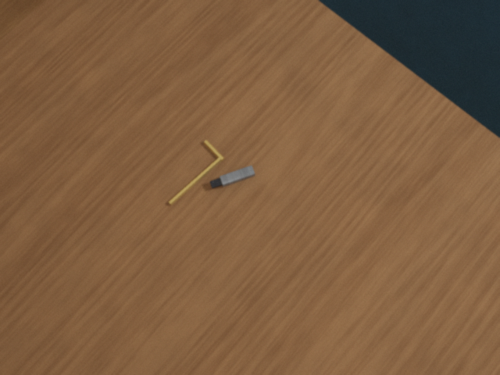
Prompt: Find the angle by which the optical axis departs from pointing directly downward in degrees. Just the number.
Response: 14

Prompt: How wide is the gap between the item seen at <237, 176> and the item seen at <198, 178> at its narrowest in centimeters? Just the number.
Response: 1.0

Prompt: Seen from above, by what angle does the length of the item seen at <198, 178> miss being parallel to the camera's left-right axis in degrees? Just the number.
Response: 43

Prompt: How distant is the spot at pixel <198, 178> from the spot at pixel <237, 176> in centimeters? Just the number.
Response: 4.5

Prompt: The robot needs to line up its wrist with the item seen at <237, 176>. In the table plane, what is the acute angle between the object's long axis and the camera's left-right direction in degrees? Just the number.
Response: 20

